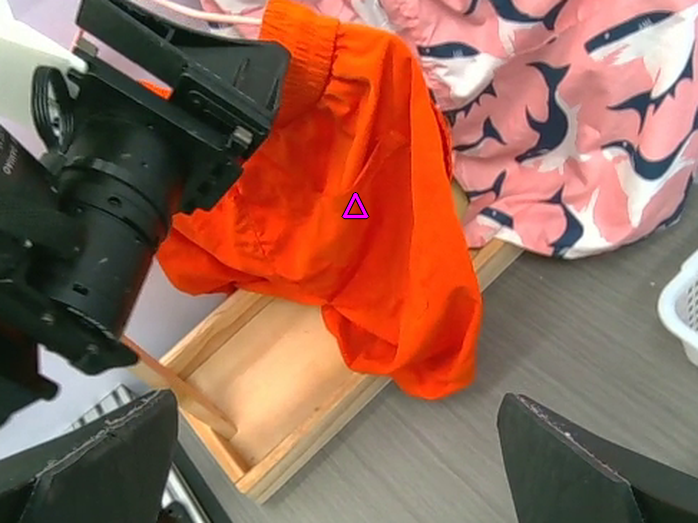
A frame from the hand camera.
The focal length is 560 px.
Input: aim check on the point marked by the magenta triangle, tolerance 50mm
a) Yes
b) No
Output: b
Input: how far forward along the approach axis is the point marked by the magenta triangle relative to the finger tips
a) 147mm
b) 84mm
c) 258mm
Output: c
